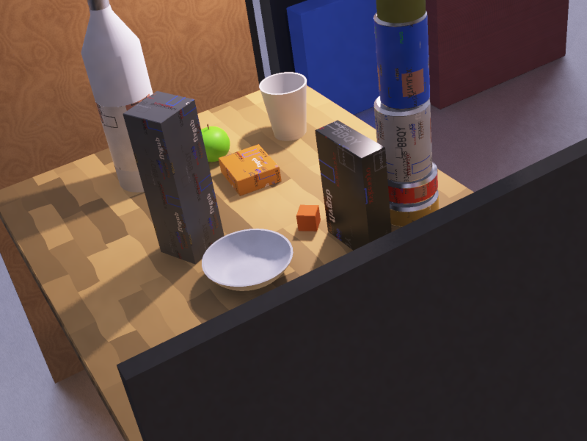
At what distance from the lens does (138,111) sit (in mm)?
1082

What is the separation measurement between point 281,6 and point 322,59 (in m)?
0.203

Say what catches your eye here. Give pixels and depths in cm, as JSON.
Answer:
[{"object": "can", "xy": [405, 141], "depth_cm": 111.1}, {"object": "bowl", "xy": [247, 259], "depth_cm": 116.9}]

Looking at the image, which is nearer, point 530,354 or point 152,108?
point 530,354

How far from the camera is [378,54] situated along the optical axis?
1.066 meters

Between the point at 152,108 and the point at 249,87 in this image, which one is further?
the point at 249,87

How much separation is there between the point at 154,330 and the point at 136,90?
1.267 feet

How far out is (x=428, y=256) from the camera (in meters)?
0.735

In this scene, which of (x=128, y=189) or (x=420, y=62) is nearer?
(x=420, y=62)

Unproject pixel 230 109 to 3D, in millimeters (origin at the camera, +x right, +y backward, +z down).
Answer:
(-117, -1547, -204)

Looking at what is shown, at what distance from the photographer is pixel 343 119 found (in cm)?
146.2

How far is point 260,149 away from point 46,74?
0.482 meters

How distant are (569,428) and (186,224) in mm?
551

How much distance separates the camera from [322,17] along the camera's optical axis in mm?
2490

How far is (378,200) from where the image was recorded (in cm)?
108.4

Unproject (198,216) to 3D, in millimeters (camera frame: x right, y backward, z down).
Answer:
(-131, -1158, -6)

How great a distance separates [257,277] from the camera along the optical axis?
113.4 cm

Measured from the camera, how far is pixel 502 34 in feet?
8.761
